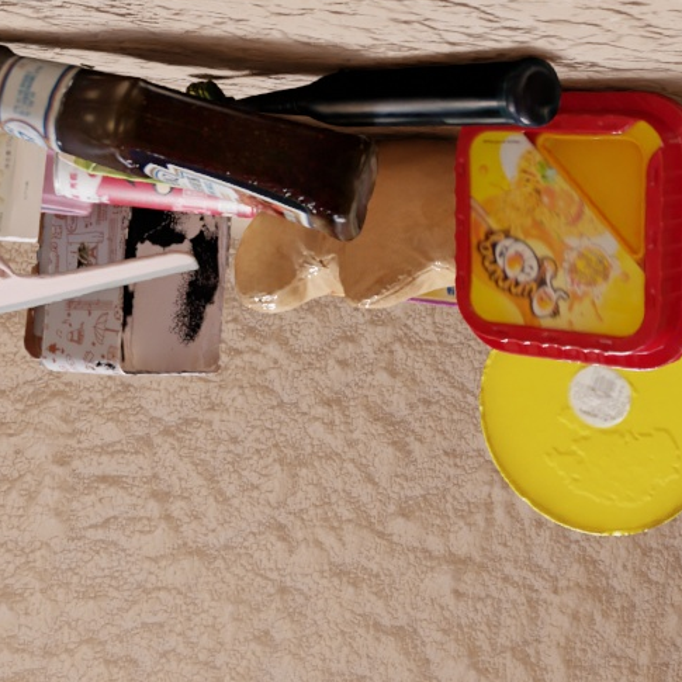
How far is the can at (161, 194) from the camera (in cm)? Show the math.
Edges: (49, 166), (253, 216)
True size: about 13.6 cm
Size in the image = sqrt((253 - 49)^2 + (216 - 166)^2) = 210 px
Focal length: about 1290 px
Distance = focal length * true size / size in the image = 1290 * 13.6 / 210 = 83.5 cm
